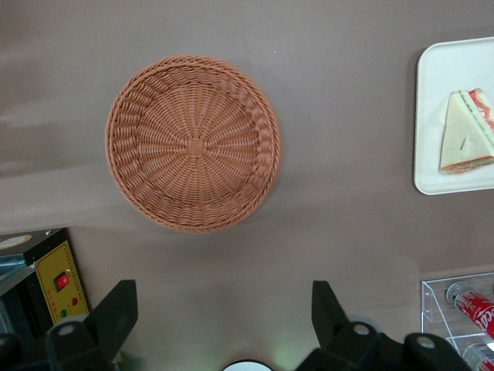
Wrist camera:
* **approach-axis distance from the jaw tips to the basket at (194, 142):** 0.39 m
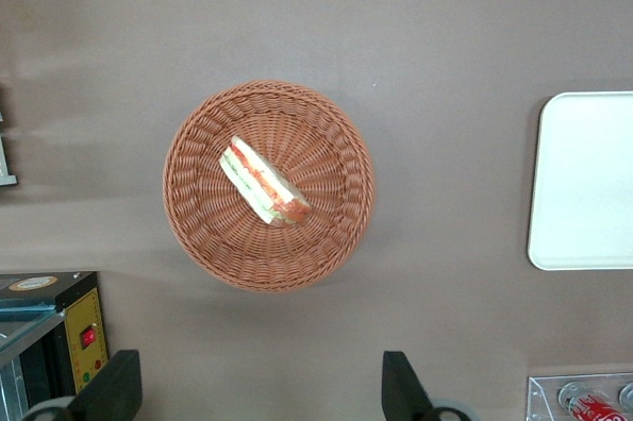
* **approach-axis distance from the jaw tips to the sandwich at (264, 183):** 0.37 m
